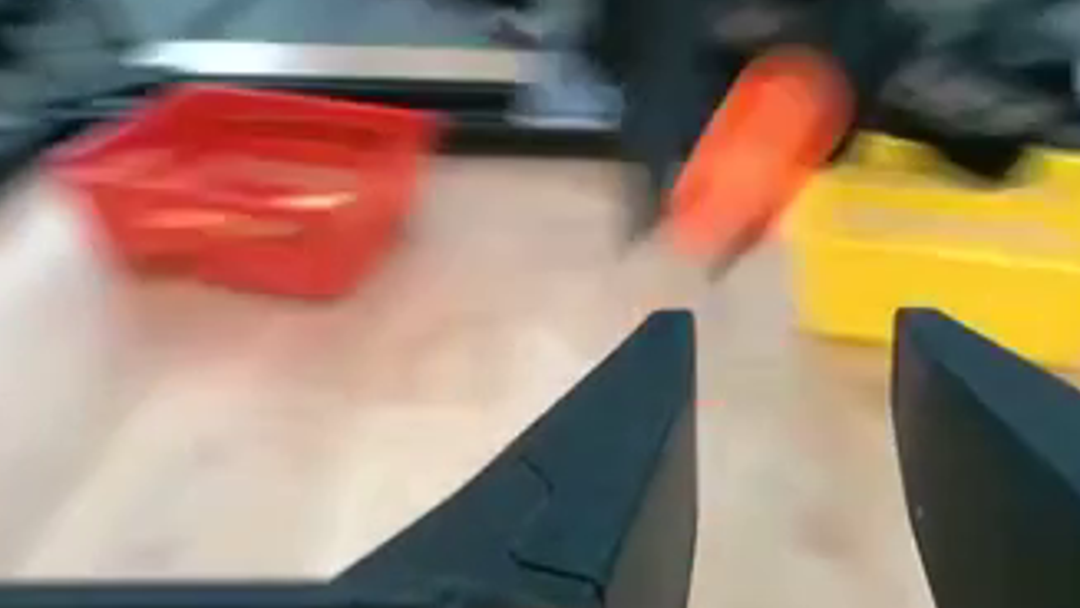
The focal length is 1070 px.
The width across the small red plastic basket works out to seventeen centimetres.
Judging by eye, the small red plastic basket is forty-nine centimetres from the camera.
